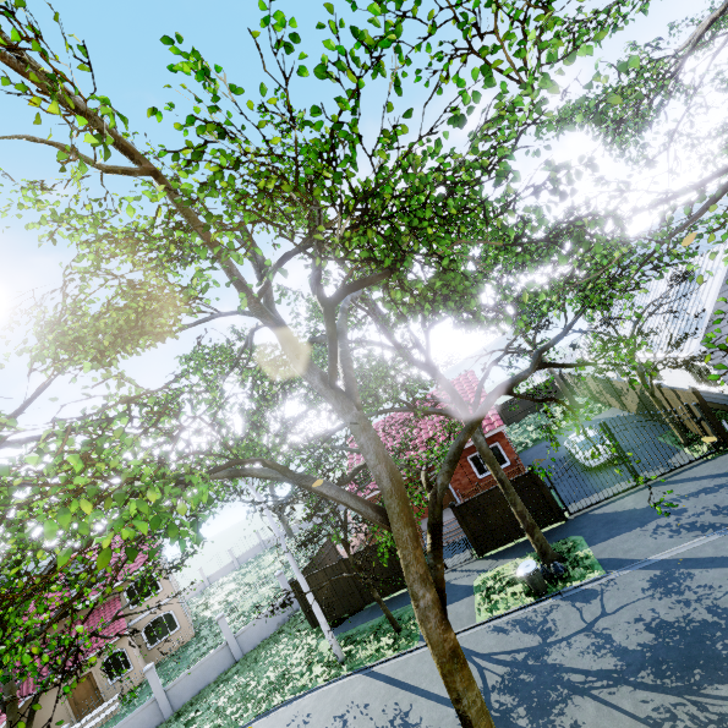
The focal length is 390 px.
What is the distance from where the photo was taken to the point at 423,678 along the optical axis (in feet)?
40.1

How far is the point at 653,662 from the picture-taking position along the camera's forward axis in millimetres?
8803

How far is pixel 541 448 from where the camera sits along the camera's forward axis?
26829 millimetres

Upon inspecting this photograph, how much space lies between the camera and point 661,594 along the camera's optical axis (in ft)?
34.4

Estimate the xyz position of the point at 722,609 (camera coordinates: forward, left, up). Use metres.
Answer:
(9.13, -8.39, -5.76)

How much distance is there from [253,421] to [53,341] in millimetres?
4262

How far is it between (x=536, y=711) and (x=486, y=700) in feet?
4.88

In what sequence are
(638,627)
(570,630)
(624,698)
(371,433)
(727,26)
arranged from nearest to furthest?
1. (371,433)
2. (624,698)
3. (638,627)
4. (570,630)
5. (727,26)

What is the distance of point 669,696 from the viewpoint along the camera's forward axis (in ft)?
26.1

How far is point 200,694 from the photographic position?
1948 centimetres

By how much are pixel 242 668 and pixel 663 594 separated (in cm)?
1912

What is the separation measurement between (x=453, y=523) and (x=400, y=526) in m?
16.6

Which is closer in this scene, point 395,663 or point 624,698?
point 624,698

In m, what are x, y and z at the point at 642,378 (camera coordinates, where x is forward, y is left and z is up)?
(17.34, -12.35, -0.67)

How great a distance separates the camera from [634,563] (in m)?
12.1

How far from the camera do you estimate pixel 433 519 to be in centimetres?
635

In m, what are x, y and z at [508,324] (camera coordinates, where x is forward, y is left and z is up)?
(5.01, -1.85, 0.50)

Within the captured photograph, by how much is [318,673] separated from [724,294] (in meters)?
22.7

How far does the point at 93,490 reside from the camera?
9.06 ft

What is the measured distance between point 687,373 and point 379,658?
62.1 ft

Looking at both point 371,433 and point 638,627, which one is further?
point 638,627

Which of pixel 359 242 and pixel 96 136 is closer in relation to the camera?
pixel 96 136

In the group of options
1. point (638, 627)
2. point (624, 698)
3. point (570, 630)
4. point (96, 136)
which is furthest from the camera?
point (570, 630)
